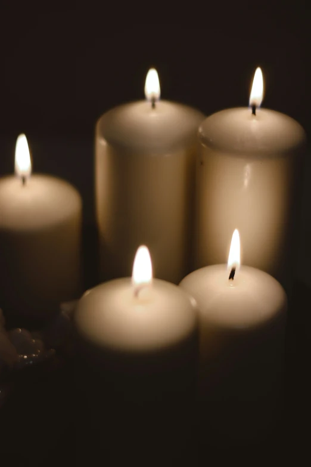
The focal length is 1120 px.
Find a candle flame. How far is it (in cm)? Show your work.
Location: (142, 269)
Edges: (136, 293), (144, 245)
Size in pixels = √((144 − 136)² + (293 − 245)²) = 49 px
Physical size ≈ 2.7 cm
Depth = focal length × physical size ÷ size in pixels = 1120 × 2.7 ÷ 49 = 61.7 cm
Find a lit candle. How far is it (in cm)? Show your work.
Location: (249, 185)
Edges: (245, 263), (258, 68)
Size in pixels = √((258 − 245)² + (263 − 68)²) = 195 px
Physical size ≈ 12.7 cm
Depth = focal length × physical size ÷ size in pixels = 1120 × 12.7 ÷ 195 = 72.9 cm
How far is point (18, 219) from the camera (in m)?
0.732
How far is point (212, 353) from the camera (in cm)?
65.6
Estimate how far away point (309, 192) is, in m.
0.973
